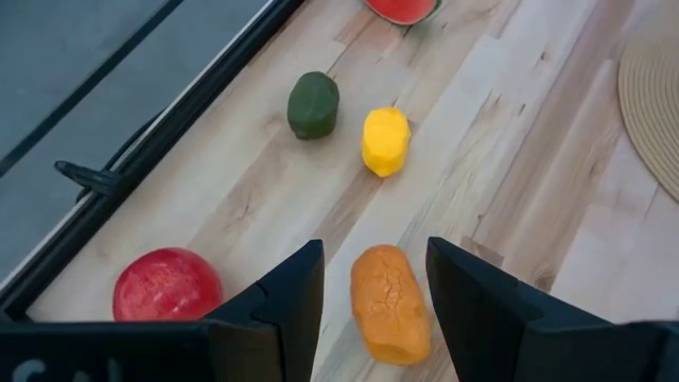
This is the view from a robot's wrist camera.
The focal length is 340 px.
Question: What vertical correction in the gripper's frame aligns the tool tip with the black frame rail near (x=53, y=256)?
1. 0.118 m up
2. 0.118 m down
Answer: 2.

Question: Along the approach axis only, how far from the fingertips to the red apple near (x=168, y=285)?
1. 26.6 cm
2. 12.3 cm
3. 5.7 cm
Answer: 2.

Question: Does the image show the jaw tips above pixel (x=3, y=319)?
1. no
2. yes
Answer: 2.

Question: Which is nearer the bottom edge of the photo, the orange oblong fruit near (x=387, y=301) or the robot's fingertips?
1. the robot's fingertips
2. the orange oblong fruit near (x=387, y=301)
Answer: 2.

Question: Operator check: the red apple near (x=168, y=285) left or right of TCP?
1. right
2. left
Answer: 2.

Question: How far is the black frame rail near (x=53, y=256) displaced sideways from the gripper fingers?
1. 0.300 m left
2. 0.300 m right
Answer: 1.

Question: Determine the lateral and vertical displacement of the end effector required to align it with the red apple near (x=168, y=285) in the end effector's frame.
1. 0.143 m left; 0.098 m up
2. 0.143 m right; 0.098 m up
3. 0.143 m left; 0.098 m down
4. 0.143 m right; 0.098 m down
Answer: 3.

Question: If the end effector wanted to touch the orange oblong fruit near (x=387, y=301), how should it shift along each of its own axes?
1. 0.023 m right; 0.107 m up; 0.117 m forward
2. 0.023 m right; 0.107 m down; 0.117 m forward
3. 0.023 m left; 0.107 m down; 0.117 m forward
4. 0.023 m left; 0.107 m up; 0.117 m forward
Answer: 2.

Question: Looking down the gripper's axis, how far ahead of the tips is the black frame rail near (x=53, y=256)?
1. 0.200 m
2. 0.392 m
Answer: 1.

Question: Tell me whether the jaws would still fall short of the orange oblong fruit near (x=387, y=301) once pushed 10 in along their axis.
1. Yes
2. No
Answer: 2.

